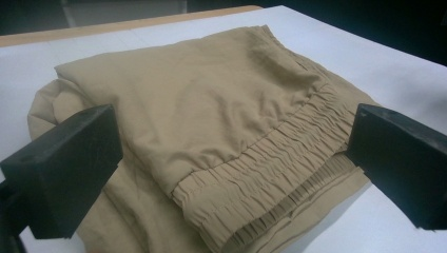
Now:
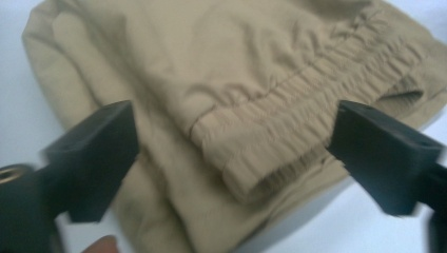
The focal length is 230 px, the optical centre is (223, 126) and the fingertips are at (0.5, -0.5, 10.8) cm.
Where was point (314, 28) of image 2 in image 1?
[277, 98]
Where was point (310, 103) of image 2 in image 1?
[276, 162]
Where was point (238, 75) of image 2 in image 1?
[214, 141]
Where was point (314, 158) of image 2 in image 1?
[282, 212]
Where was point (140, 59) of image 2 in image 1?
[130, 132]
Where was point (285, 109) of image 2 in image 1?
[254, 168]
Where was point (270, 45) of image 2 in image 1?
[240, 114]
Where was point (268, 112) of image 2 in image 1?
[240, 172]
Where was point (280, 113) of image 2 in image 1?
[251, 172]
